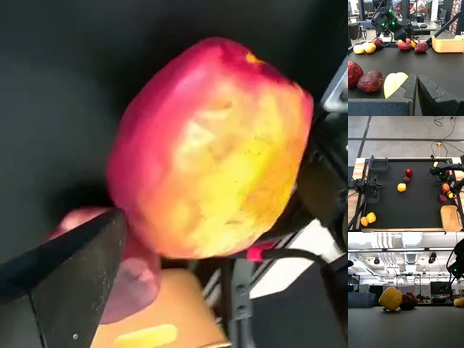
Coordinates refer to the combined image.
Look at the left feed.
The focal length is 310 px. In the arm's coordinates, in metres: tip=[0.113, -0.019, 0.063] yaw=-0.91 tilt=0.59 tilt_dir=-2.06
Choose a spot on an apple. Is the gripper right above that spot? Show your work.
Apple: pixel (210, 145)
Spot straight below the gripper: (233, 199)
Error right in the picture ≈ -0.006 m
Error up in the picture ≈ 0.020 m
Picture right, in the arm's axes = (cos(yaw), sin(yaw)) = (cos(-0.91), sin(-0.91)) = (0.614, -0.790)
Picture up, in the arm's axes = (-sin(yaw), cos(yaw)) = (0.790, 0.614)
Move = error right · picture right + error up · picture up = -0.006 · (0.614, -0.790) + 0.020 · (0.790, 0.614) = (0.012, 0.017) m
Target = tip + move = (0.113, -0.019) + (0.012, 0.017) = (0.125, -0.002) m
Distance to move = √(0.012² + 0.017²) = 0.021 m
Lined up (within 0.02 m)? 0.021 ≥ 0.02, so no
